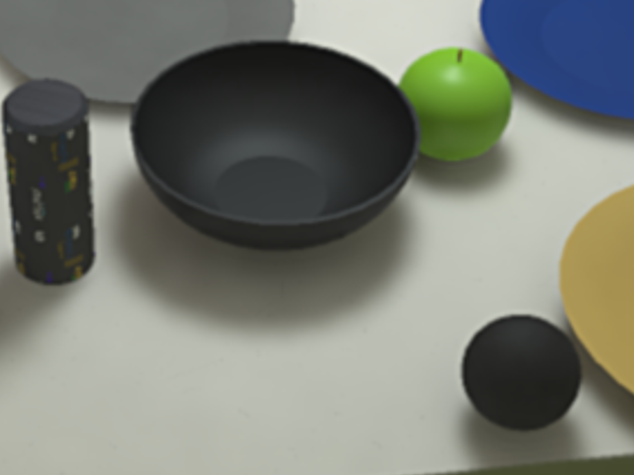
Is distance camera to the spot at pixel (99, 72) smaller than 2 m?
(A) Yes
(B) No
(A) Yes
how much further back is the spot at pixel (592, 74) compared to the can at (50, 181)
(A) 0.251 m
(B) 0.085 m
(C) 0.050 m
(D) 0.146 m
(A) 0.251 m
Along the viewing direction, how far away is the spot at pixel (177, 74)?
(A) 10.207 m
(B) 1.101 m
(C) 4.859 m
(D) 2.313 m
(B) 1.101 m
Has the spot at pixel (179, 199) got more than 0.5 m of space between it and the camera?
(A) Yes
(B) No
(A) Yes
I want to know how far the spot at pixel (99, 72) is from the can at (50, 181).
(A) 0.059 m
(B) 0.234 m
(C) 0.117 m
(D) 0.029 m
(B) 0.234 m
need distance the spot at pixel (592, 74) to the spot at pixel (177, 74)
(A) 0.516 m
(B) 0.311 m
(B) 0.311 m
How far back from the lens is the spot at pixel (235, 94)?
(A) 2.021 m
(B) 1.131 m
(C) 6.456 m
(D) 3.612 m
(B) 1.131 m
